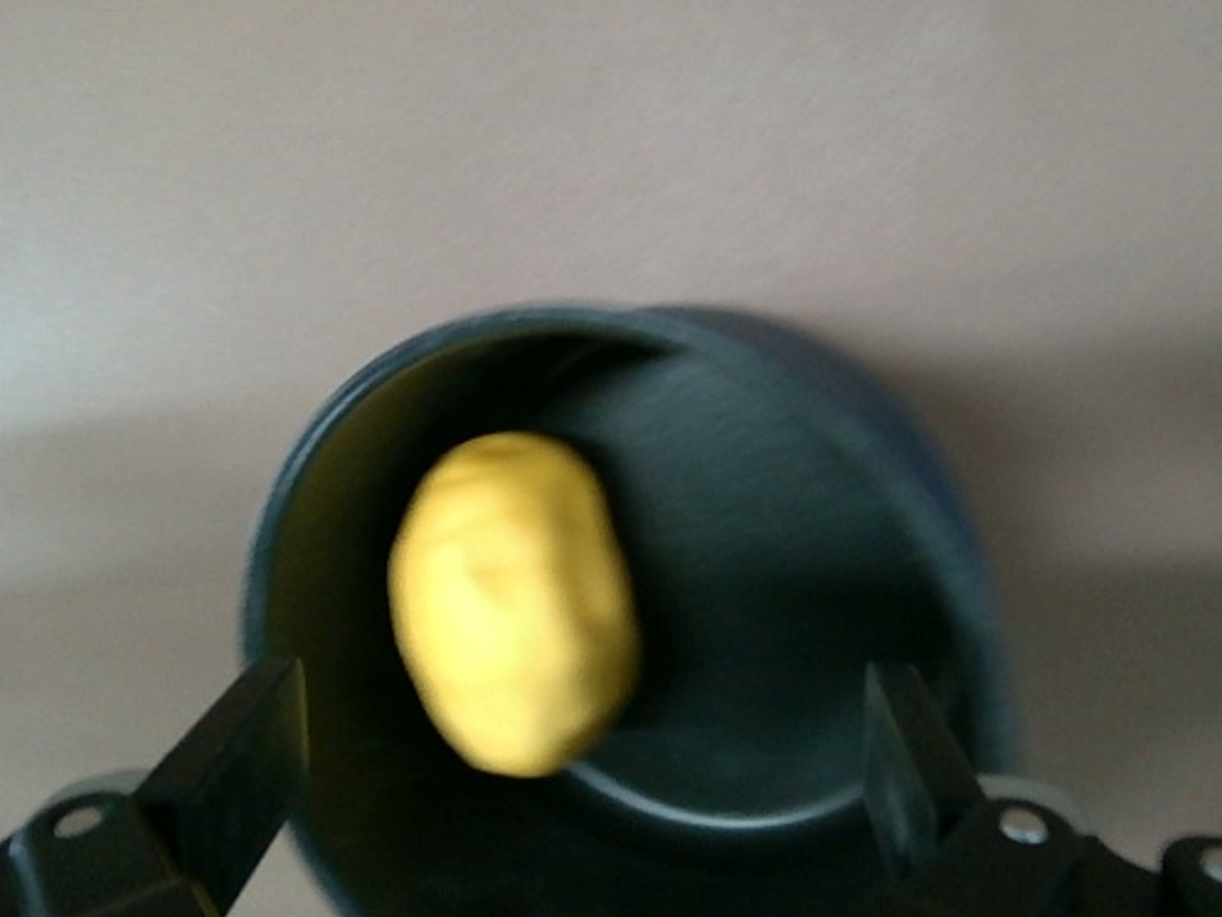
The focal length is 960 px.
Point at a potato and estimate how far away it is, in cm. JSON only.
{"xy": [511, 600], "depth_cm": 24.5}
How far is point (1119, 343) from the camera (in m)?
0.235
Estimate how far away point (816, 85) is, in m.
0.255
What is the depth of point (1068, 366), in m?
0.240
